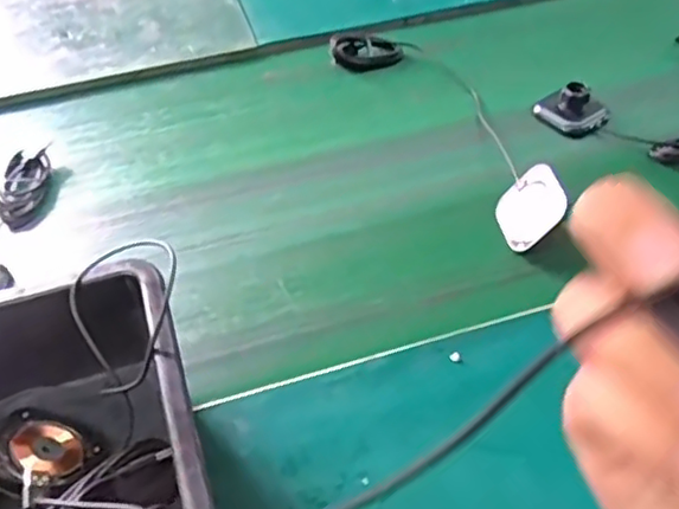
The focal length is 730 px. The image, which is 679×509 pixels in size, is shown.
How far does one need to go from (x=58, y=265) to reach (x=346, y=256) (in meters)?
0.230

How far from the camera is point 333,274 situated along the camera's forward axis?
1.893ft

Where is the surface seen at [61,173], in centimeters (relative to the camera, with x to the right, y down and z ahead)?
(-24.5, -7.1, 64.1)

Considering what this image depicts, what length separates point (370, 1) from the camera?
84.3 centimetres

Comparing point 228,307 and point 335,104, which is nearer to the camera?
point 228,307

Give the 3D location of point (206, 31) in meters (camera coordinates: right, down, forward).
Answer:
(-0.143, -0.241, 0.787)

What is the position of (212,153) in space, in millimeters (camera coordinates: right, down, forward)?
(-119, -95, 684)

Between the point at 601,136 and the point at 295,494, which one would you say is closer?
the point at 295,494

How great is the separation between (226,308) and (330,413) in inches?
4.81

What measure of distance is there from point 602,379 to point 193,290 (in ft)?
1.412

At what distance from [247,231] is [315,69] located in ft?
0.744

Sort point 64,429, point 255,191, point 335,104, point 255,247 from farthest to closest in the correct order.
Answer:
point 335,104, point 255,191, point 255,247, point 64,429

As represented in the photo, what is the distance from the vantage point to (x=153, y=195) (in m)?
0.645

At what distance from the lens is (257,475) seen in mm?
458

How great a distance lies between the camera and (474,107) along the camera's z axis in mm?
706

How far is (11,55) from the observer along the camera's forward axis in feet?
2.551

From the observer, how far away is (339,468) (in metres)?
0.461

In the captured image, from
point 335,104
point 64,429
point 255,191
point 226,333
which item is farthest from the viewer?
point 335,104

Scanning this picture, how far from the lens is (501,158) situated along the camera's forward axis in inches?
25.28

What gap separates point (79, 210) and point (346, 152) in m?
0.241

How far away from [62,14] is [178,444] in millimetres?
620

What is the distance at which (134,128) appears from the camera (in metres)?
0.693

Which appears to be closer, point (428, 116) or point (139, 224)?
point (139, 224)
